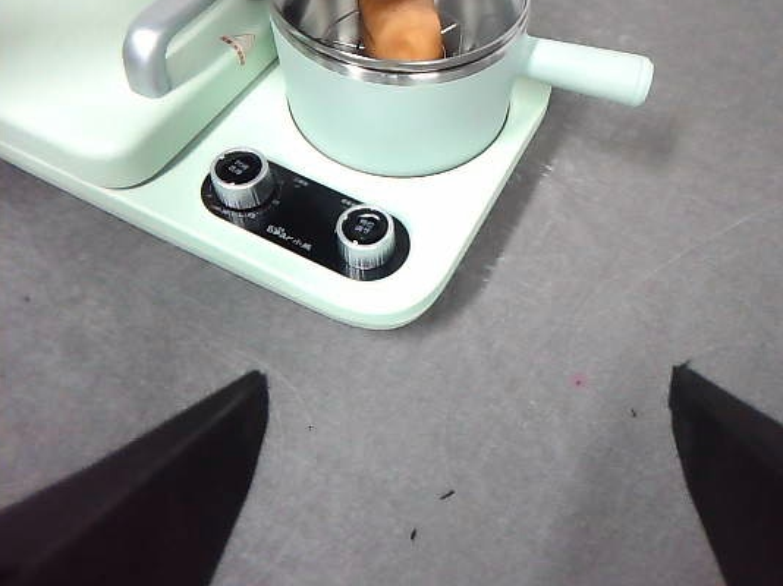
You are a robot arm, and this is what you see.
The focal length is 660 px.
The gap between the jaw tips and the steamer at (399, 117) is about 276 mm.
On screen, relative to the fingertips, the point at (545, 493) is lower.
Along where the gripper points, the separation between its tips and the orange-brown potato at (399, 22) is 307 mm.
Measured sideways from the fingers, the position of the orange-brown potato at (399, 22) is 41 mm left.
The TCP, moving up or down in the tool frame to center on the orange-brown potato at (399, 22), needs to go 46 mm up.
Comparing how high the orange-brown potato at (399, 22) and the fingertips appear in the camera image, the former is higher.
